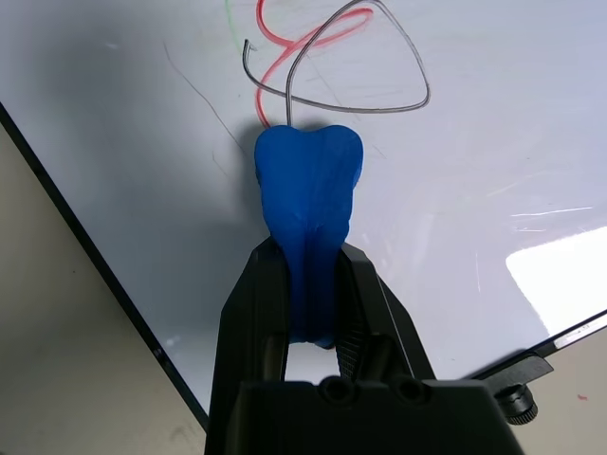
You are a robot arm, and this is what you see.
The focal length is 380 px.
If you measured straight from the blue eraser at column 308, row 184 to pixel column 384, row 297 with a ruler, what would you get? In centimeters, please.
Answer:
Around 4.7 centimeters.
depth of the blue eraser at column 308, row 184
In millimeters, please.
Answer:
Approximately 129 millimeters.
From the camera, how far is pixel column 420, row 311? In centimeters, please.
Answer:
16.1 centimeters from the camera.
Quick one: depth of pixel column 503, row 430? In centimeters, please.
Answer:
I'd say 5.9 centimeters.
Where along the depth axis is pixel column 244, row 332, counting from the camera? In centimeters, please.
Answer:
8.7 centimeters or so.
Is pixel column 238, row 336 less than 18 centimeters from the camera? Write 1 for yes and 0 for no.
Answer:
1
